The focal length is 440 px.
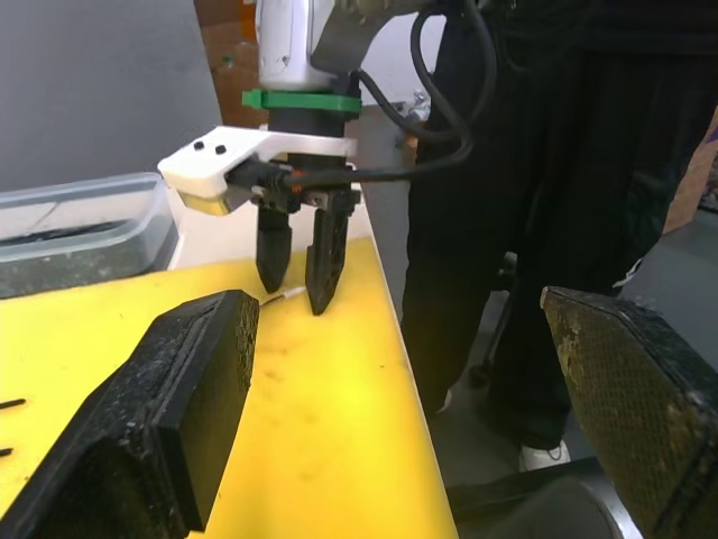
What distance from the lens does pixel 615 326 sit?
0.245ft

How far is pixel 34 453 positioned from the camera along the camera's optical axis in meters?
0.218

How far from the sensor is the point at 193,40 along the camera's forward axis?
0.852 meters

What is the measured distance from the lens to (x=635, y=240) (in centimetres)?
62.1

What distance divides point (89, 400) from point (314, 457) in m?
0.161

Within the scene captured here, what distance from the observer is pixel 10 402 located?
0.802ft

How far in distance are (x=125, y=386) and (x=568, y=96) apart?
0.629 meters

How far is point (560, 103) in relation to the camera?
22.49 inches

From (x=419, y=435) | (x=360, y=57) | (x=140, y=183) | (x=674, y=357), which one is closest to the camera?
(x=674, y=357)

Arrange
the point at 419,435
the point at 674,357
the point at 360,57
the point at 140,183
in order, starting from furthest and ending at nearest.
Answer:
the point at 140,183 → the point at 360,57 → the point at 419,435 → the point at 674,357

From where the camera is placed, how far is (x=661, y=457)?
6.4 cm

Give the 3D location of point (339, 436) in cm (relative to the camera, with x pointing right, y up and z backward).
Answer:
(-1.1, -8.0, -21.5)

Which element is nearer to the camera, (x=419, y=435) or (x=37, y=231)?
(x=419, y=435)

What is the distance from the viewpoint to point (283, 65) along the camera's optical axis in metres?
0.254

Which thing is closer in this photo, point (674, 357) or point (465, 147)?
point (674, 357)

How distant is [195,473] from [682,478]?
0.068m

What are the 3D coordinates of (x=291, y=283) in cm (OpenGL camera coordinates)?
(-5.0, -1.0, -31.8)

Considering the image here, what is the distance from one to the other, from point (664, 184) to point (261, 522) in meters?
0.620

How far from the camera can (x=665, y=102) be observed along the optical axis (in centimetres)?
51.3

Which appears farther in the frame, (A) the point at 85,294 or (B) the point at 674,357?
(A) the point at 85,294

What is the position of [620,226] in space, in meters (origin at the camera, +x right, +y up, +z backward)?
(0.361, 0.061, -0.612)

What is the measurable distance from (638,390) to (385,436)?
16.0cm

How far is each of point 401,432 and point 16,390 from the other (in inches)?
8.90
